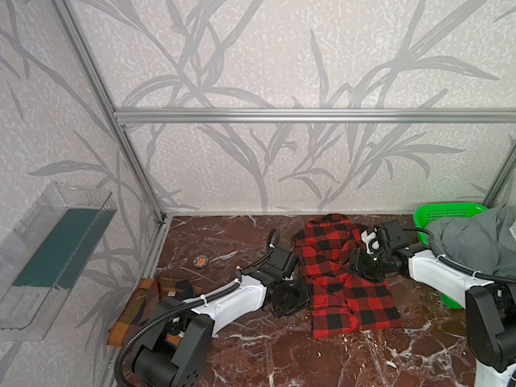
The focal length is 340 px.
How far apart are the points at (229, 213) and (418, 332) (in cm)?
78.1
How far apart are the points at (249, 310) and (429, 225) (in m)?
0.751
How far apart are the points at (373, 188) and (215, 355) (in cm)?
76.0
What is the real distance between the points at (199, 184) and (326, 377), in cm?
76.8
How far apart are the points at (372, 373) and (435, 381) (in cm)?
16.1
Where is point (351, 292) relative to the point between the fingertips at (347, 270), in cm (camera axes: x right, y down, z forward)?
1.1, 6.4, 0.2
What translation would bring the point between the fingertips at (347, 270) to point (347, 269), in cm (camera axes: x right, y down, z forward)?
-0.8, -0.8, -7.8
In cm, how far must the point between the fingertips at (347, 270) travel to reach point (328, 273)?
8.1
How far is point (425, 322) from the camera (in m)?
0.974
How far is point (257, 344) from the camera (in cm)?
93.3
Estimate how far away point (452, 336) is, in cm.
95.0
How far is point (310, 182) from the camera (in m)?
1.194
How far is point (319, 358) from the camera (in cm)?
90.7
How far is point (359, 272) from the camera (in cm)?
88.1
